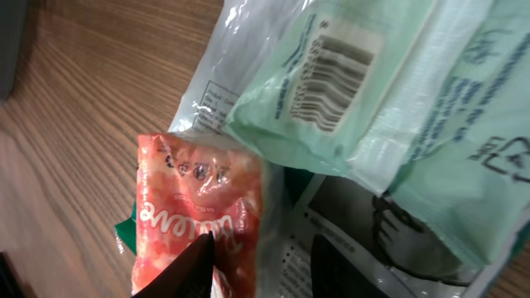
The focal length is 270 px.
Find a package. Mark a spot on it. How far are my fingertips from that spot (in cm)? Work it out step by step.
Where the fingertips would meet: at (261, 247), depth ≈ 9.5 cm
Package: at (204, 189), depth ≈ 8.9 cm
Forward = object depth - fingertip depth = 8.9 - 9.5 = -0.6 cm
Right of the fingertips ≈ -1.9 cm
Down from the fingertips ≈ -2.1 cm
Straight-line distance = √(forward² + right² + down²) = √((-0.6)² + (-1.9)² + (-2.1)²) = 2.9 cm
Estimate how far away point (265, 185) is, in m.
0.084
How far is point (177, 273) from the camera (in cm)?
6.4
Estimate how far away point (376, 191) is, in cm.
7.2
